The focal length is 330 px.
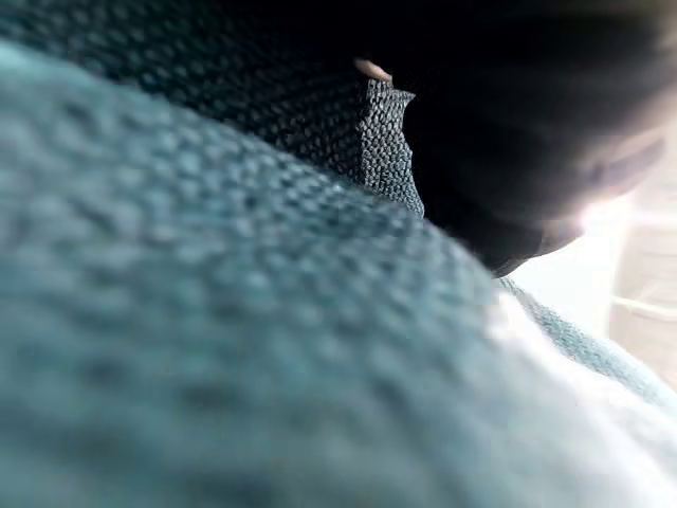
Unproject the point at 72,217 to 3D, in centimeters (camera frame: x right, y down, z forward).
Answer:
(-4.8, -1.0, 5.8)

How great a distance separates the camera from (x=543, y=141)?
0.189ft

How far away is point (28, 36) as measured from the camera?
4.9cm

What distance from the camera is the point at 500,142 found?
0.062 metres

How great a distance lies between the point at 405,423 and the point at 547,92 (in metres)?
0.053

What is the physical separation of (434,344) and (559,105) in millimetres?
43

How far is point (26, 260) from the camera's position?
0.172ft

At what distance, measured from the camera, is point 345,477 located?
3.2 centimetres

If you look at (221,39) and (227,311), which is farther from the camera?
(221,39)

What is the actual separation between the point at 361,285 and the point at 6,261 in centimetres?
5.5

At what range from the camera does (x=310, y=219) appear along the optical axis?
0.047 meters

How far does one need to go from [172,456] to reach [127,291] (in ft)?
0.092

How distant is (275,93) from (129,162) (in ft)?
0.140

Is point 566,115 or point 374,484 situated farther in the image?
point 566,115

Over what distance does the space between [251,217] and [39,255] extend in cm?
3.8

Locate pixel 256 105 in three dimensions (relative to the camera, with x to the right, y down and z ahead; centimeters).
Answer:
(-1.9, -3.6, 7.2)

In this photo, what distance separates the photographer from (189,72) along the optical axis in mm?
63

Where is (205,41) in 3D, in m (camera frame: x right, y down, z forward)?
(-0.027, -0.045, 0.064)

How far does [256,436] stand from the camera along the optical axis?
0.049m

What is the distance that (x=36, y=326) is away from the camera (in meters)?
0.048

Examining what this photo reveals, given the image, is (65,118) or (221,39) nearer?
(65,118)
